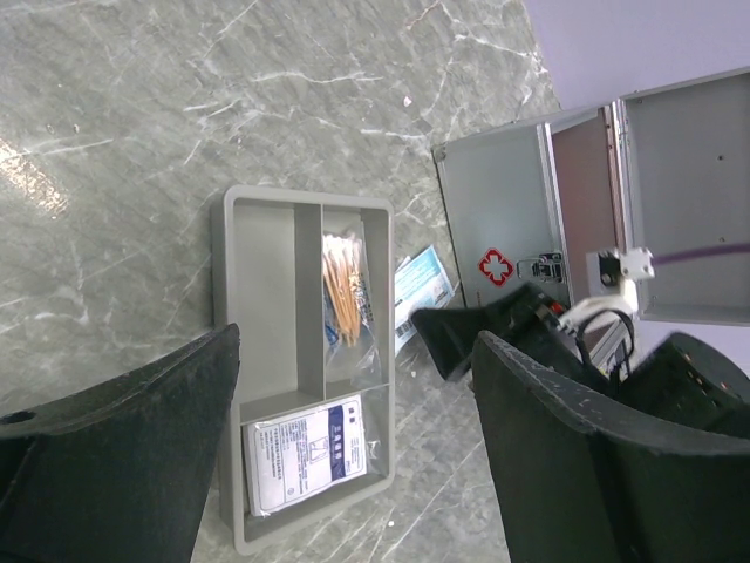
[INFO] the grey divided tray near (x=267, y=293) left/right from fingers: left by 72 millimetres
[INFO] the white packet near (x=308, y=452) left/right from fingers: left by 42 millimetres
[INFO] gripper advance to level with the white packet near (x=308, y=452): 36 millimetres
